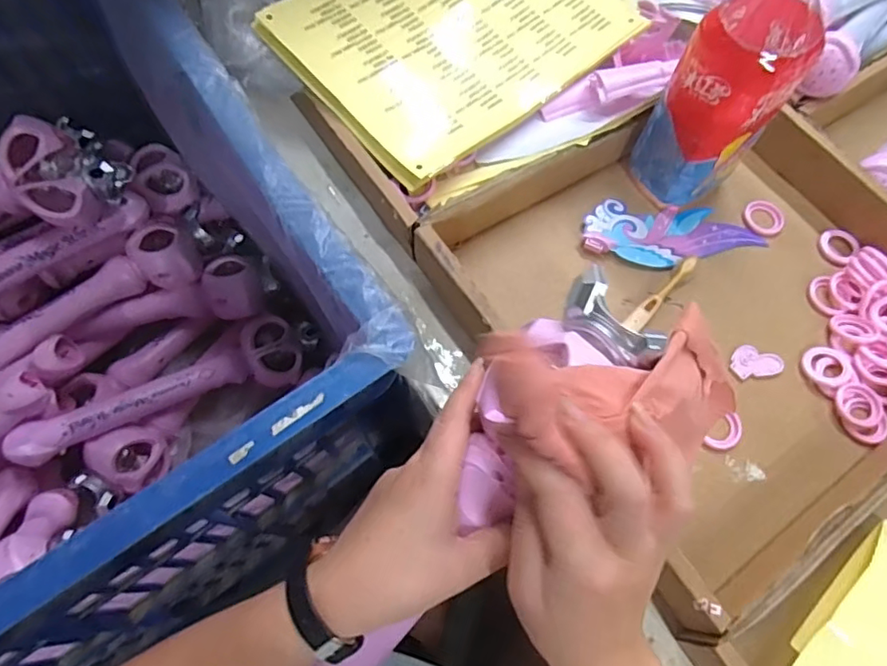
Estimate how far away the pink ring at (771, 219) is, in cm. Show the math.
Edges: (742, 218), (785, 218)
Real span ≈ 4.1 cm
Apparent span = 785 - 742 = 43 px
Focal length ≈ 570 px
Distance from the camera = focal length · real span / apparent span = 570 · 4.1 / 43 = 54.3 cm
